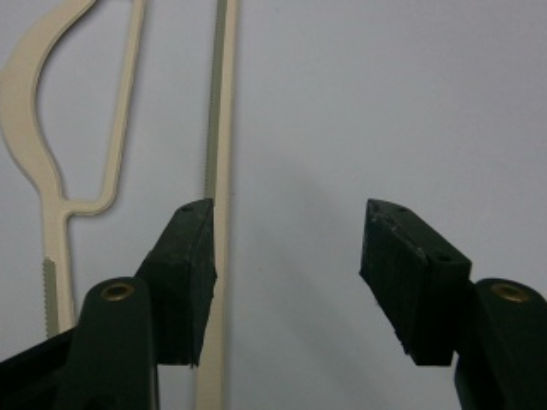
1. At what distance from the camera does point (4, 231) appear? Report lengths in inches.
7.0 in
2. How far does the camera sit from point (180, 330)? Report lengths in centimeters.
7.6 cm
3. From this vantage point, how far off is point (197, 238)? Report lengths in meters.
0.083 m
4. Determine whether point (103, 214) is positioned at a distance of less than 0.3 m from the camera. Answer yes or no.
yes
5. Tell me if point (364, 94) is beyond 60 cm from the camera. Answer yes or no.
no
